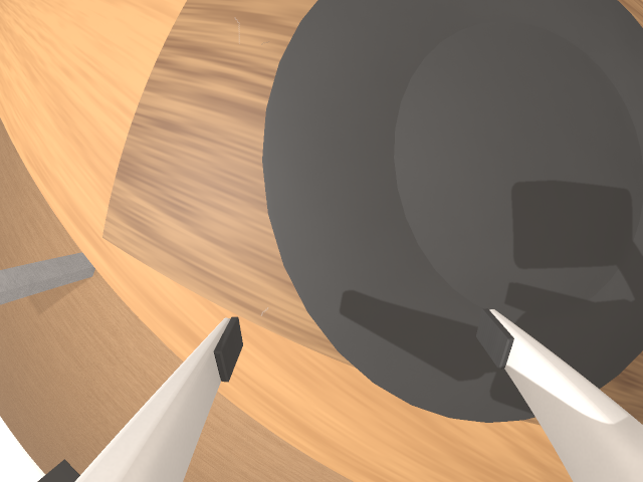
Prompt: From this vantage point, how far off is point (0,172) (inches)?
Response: Around 50.2 in.

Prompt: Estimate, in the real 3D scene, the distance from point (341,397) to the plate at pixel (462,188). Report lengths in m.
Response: Around 0.124 m.

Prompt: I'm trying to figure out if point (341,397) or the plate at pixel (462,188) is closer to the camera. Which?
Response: The plate at pixel (462,188).

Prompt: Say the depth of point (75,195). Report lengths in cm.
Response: Around 17.1 cm.

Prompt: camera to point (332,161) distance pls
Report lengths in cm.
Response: Around 13.0 cm.

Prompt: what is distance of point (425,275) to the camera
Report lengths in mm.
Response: Around 135 mm.

